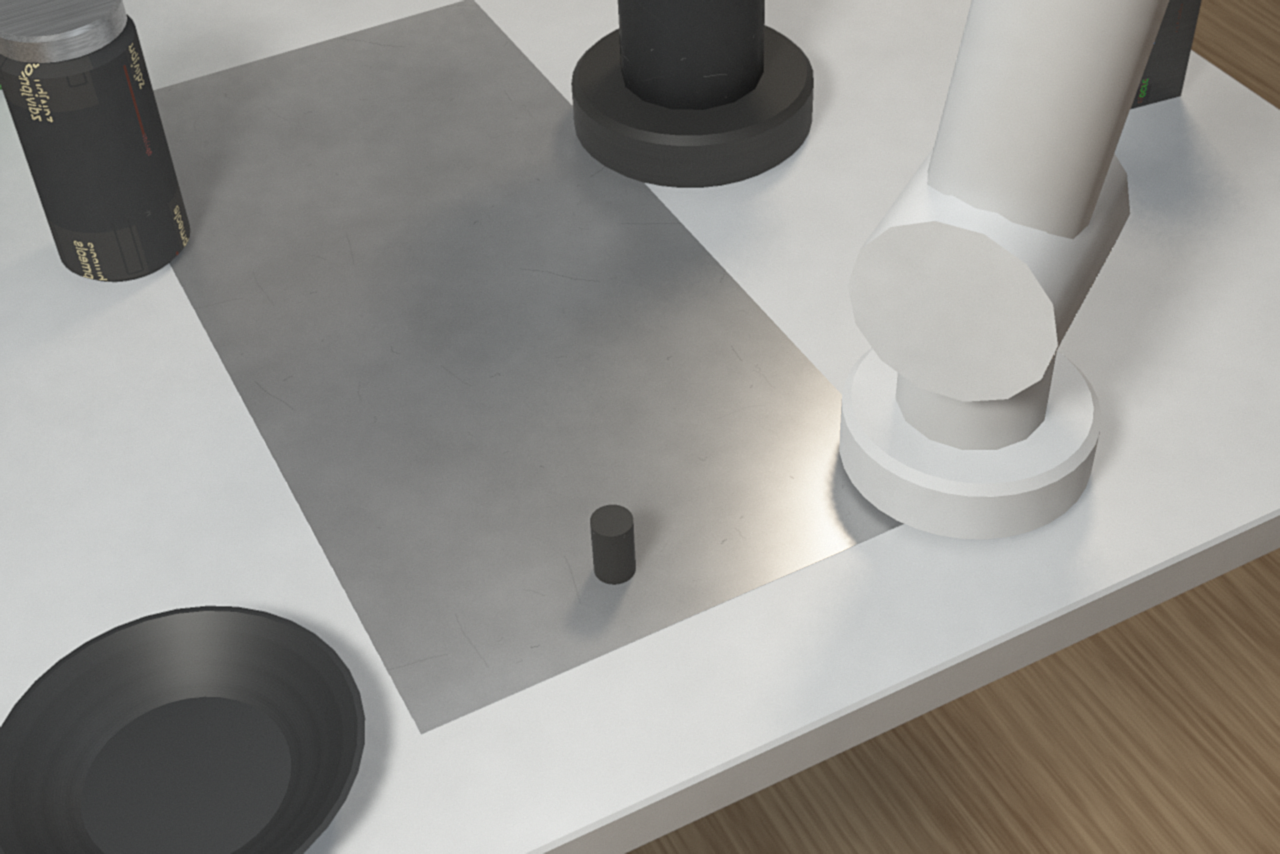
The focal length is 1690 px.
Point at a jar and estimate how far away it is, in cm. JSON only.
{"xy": [92, 136], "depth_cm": 83.6}
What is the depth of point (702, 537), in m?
0.755
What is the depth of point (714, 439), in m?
0.800
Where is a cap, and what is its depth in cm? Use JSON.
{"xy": [613, 544], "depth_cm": 71.8}
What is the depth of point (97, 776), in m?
0.669
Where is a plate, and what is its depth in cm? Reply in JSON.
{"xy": [183, 740], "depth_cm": 68.0}
